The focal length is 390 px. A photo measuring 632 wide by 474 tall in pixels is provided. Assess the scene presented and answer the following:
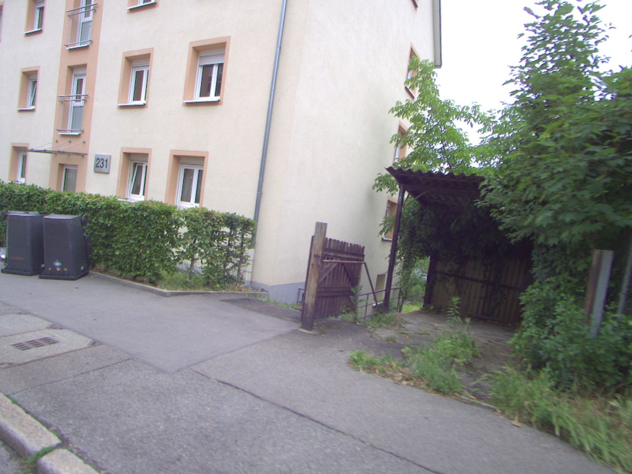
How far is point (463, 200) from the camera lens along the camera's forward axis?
8.22m

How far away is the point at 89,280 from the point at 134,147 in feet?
17.6

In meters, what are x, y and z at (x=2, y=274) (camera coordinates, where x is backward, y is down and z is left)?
(-6.38, 0.61, 5.28)

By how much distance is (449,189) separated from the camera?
7166 millimetres

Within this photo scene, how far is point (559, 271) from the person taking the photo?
16.2 ft

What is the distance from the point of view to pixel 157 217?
6.17 m

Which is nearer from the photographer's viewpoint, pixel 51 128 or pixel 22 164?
pixel 51 128

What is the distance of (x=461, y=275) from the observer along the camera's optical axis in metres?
10.6

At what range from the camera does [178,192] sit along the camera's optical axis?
1023cm

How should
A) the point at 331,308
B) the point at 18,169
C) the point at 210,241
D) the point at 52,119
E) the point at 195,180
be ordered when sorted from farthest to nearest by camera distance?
1. the point at 18,169
2. the point at 52,119
3. the point at 195,180
4. the point at 210,241
5. the point at 331,308

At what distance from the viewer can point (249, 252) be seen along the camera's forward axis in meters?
8.66

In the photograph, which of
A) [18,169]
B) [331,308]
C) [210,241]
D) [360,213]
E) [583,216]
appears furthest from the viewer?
[18,169]

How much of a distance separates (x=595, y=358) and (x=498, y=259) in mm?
7276

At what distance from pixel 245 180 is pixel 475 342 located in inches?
222

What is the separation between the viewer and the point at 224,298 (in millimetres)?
6571

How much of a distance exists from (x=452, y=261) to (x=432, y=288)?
880mm

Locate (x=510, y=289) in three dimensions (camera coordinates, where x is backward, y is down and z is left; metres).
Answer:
(-10.19, 1.31, -5.00)

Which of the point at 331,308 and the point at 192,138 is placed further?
the point at 192,138

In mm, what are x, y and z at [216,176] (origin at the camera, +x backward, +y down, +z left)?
(-9235, -1379, 2382)

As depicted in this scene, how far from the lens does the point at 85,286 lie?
6.11 m

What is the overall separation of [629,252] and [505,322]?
5.87 m

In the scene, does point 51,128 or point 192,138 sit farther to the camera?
point 51,128

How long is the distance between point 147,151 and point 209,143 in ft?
7.43
